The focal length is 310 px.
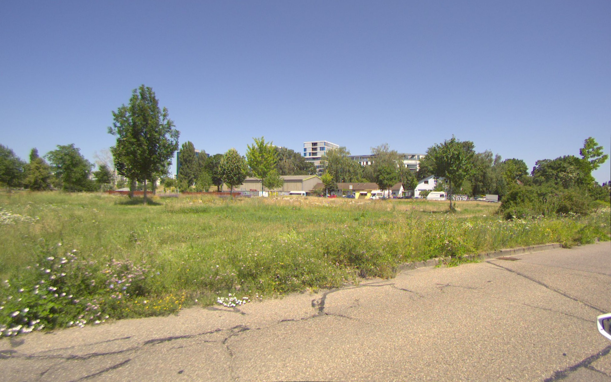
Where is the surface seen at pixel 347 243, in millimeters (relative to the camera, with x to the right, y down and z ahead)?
(787, 934, 6120)

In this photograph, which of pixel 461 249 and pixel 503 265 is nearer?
pixel 503 265

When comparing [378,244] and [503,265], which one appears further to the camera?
[503,265]

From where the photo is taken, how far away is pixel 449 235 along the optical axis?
7817 mm

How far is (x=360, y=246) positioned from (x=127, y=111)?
84.5 feet

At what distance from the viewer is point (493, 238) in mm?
8857

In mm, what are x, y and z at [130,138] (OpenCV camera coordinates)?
(-13506, -4007, 23935)

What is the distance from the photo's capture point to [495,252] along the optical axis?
8500mm

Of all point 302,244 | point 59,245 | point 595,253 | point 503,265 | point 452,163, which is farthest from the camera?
point 452,163

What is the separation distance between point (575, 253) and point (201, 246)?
948cm

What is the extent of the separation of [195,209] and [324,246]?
1491cm

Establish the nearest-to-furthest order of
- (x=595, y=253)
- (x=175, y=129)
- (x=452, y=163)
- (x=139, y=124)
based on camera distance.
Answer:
(x=595, y=253), (x=452, y=163), (x=139, y=124), (x=175, y=129)

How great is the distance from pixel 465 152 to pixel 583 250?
1470 centimetres

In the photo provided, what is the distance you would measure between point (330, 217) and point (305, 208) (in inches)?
257

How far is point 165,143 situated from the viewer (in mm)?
26748

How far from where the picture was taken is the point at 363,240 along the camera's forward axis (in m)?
6.35

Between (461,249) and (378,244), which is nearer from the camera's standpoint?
(378,244)

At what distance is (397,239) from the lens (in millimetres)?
7434

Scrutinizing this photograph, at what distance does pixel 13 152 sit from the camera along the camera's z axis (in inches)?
2412

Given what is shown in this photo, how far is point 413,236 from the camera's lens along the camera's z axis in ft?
23.7

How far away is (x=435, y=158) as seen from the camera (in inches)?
881

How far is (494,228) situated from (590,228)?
637 cm

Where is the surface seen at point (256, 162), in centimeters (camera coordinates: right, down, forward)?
(-541, -316, 3302)
